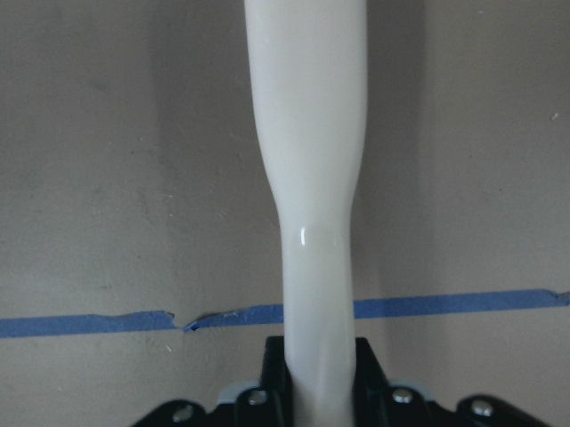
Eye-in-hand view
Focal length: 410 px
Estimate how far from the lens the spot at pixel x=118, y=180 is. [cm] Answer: Approximately 20 cm.
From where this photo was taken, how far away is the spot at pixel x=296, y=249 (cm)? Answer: Estimated at 14 cm.
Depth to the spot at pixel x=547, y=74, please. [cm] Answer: It's 19 cm away.
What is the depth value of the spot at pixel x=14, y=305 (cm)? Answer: That's 20 cm.
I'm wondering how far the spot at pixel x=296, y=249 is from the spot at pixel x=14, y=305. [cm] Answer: The distance is about 16 cm.
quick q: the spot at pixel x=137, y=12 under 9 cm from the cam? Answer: Nope
